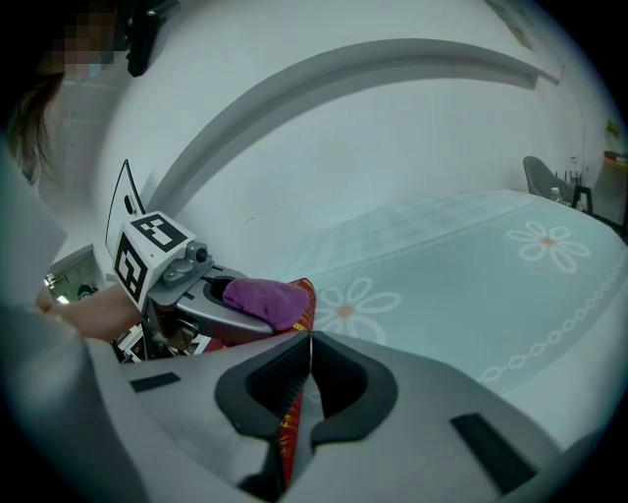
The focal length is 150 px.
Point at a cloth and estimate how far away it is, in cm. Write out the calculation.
Pixel: (278, 303)
Opposite edges: (256, 316), (274, 281)
Apparent size = sqrt((274 - 256)^2 + (316 - 281)^2) = 39 px
Real size ≈ 4.1 cm
Depth = focal length * real size / apparent size = 150 * 4.1 / 39 = 15.8 cm
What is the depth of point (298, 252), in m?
0.614
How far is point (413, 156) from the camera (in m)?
0.571
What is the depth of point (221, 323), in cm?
11.6
